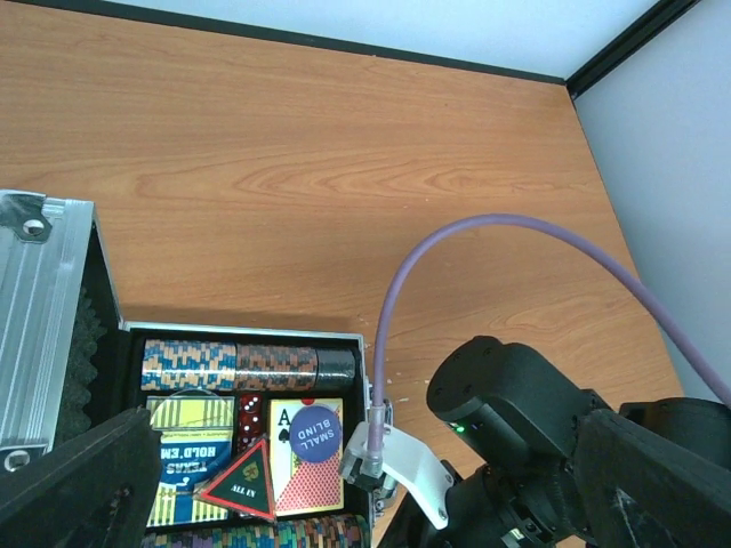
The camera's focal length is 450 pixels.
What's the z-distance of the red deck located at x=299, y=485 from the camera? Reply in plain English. It's about 36.6 centimetres away.
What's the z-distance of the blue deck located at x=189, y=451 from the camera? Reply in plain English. It's about 33.7 centimetres away.
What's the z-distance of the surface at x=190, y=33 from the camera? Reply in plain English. It's about 49.3 centimetres away.
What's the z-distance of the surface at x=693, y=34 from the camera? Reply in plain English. It's about 65.1 centimetres away.
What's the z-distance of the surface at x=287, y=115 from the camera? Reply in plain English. It's about 51.1 centimetres away.
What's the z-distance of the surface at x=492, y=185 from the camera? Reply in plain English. It's about 61.3 centimetres away.
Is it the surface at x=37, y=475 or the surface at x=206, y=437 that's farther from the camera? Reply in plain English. It's the surface at x=206, y=437.
